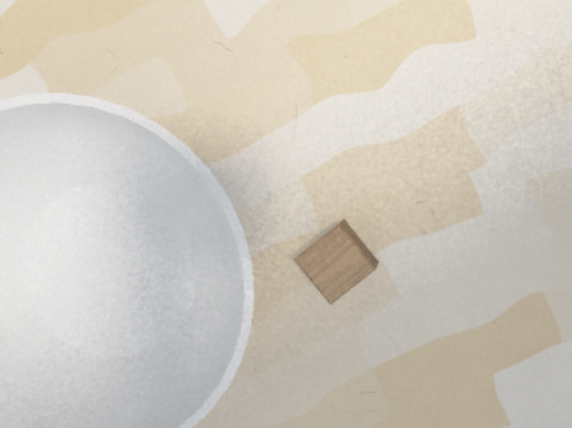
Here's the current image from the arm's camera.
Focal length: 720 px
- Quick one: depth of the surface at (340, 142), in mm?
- Approx. 257 mm.
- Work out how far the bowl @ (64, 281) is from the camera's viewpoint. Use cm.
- Approx. 27.4 cm.
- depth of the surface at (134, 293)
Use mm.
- Approx. 270 mm.
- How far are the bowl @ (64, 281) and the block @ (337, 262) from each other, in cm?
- Approx. 10.2 cm.
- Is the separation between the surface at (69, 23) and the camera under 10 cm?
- No.
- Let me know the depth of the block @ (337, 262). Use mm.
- Approx. 240 mm.
